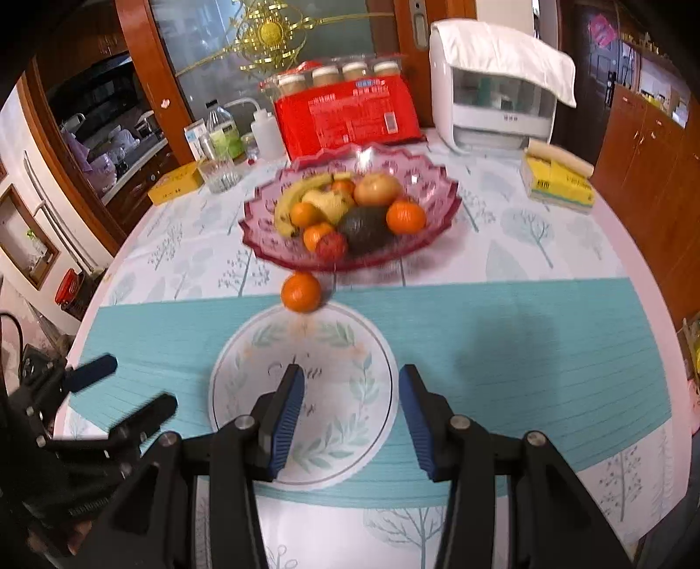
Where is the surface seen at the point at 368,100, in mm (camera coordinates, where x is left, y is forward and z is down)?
(-34, 419, -396)

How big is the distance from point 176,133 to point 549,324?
0.989 m

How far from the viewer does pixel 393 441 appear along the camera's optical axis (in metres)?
0.209

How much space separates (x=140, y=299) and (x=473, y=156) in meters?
0.697

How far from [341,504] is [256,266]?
31.0cm

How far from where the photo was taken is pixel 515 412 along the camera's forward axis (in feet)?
0.658

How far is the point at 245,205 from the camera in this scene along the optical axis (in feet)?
1.062

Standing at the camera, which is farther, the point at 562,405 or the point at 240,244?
the point at 240,244

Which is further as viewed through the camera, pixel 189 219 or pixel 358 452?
pixel 189 219

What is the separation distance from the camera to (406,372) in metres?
0.111

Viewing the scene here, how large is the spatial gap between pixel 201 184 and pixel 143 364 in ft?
1.605

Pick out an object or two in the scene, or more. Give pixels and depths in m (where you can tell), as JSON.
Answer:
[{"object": "bowl", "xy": [350, 258]}, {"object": "desk", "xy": [521, 348], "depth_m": 0.234}]

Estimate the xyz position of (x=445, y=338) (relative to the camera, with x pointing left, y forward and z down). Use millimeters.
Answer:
(-95, 256, 38)

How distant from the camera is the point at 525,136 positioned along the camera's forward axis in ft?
1.253

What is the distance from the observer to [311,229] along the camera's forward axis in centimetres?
30.7

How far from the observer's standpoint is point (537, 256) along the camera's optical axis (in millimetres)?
294

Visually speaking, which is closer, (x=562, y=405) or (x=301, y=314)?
(x=562, y=405)

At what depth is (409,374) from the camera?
108 millimetres
